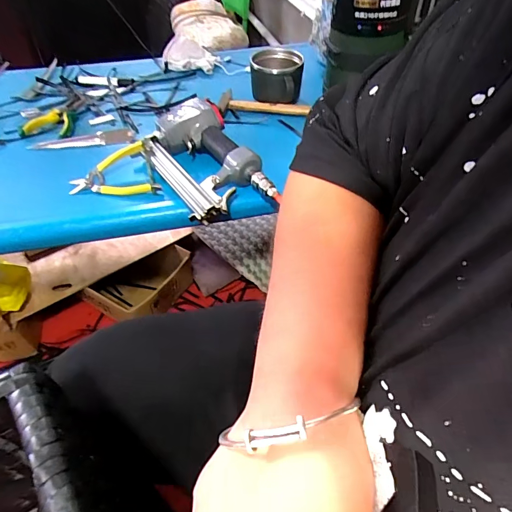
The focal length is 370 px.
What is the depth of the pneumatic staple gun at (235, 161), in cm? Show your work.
Edge pixels: (194, 97), (276, 204)
Actual size ≈ 21.0 cm
Size in the image = √((276 - 194)² + (204 - 97)²) = 135 px
Distance = focal length · actual size / size in the image = 370 · 21.0 / 135 = 57.6 cm
